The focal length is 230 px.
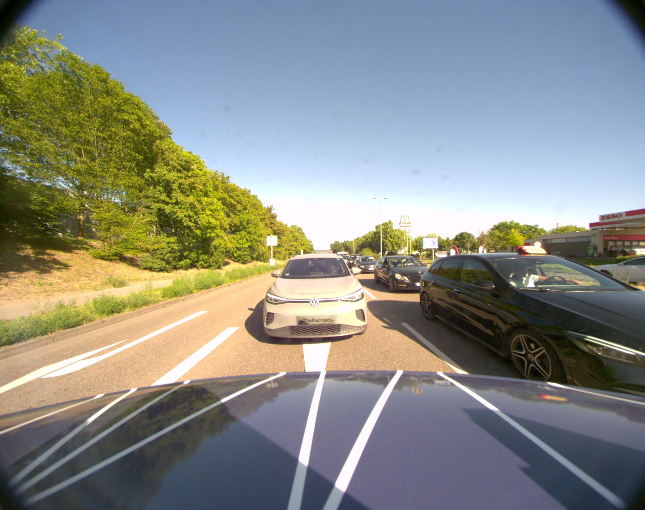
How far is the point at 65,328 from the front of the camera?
4.86 m

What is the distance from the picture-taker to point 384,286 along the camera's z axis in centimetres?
1159

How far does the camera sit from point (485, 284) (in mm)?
4997

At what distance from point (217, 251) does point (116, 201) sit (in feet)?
24.8

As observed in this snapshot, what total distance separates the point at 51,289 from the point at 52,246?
18.1 feet

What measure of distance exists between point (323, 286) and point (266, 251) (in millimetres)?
35834

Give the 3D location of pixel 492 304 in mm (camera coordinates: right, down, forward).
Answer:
(2312, 637, 3102)

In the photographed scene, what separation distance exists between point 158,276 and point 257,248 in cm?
1925

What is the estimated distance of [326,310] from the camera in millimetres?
3608

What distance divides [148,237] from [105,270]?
9.40 ft

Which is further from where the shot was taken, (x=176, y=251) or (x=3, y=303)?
(x=176, y=251)

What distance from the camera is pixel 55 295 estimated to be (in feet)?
27.4

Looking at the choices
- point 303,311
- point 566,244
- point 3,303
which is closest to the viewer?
point 303,311

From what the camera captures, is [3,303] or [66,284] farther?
[66,284]

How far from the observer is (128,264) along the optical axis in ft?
46.1

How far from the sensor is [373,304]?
24.8 ft

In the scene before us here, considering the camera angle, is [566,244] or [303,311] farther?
[566,244]

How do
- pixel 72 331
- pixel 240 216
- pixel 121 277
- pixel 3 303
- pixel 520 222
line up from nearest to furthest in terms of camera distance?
1. pixel 72 331
2. pixel 3 303
3. pixel 121 277
4. pixel 240 216
5. pixel 520 222

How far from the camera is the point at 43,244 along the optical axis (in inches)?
437

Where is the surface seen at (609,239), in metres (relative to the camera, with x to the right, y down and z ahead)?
(43.63, -2.71, 34.59)

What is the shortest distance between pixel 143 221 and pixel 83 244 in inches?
138

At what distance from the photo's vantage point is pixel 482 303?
126 inches

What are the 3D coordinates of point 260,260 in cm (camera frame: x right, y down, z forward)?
(-1134, 55, 4051)
